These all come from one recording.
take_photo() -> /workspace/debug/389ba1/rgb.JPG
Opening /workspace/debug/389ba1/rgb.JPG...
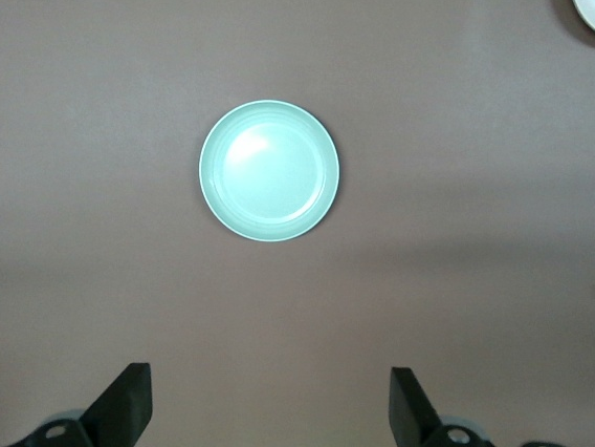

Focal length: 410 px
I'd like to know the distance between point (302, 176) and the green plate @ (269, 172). ~0.048 m
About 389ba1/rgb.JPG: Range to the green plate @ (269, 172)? 0.598 m.
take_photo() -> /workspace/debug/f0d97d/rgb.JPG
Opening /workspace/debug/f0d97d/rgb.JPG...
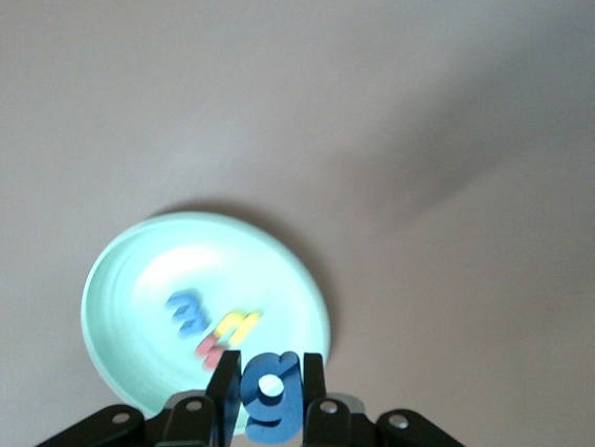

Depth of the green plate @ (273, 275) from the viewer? The green plate @ (273, 275) sits about 0.320 m away.
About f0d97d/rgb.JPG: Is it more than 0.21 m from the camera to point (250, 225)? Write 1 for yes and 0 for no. 1
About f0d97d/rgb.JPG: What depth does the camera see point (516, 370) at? It's roughly 0.334 m from the lens.
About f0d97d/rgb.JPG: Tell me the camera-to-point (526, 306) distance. It's about 0.316 m away.
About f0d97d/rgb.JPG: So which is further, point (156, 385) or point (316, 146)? I'd go with point (156, 385).
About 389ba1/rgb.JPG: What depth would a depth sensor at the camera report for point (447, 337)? Looks like 0.643 m.
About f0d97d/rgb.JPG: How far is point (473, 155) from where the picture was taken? It's roughly 0.287 m from the lens.
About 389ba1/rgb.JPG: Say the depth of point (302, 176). Somewhere near 0.597 m.
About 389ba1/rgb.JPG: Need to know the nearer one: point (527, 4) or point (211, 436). Point (527, 4).
